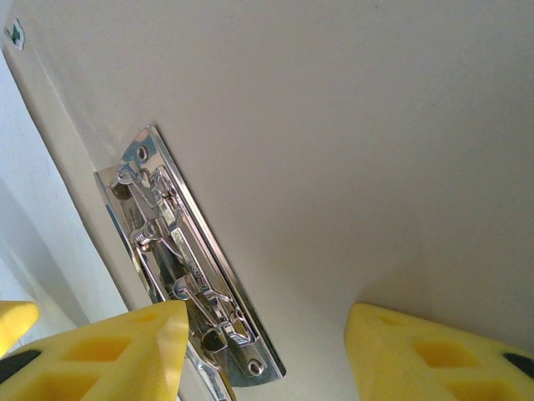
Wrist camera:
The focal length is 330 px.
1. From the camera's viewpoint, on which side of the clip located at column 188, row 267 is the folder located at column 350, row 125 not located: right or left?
left
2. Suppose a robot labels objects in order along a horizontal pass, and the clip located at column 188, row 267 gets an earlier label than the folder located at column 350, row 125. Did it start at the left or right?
left
